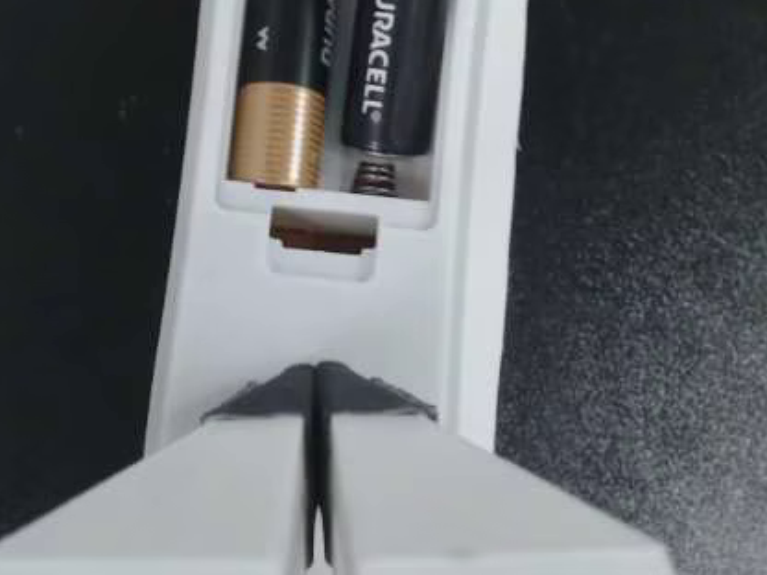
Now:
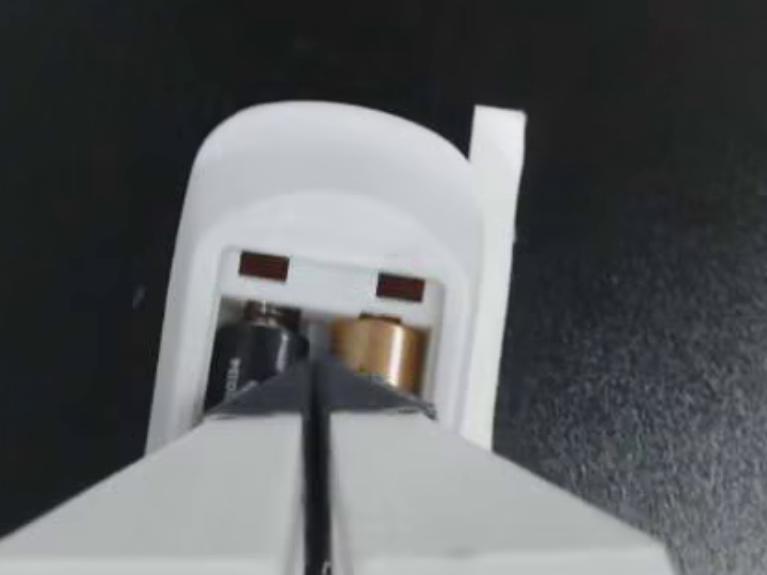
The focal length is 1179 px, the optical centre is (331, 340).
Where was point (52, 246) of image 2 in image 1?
out of view
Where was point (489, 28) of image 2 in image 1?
out of view
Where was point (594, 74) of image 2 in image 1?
out of view
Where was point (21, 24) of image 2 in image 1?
out of view
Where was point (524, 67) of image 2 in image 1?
out of view
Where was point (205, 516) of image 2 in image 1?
on the gripper
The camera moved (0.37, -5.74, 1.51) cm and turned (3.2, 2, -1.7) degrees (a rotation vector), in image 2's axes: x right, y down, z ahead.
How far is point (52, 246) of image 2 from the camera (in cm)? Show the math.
Same point in image 1: out of view, so can't triangulate
Estimated depth ≈ 18.8 cm
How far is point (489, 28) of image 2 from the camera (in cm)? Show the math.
Same point in image 1: out of view, so can't triangulate
Estimated depth ≈ 19.6 cm
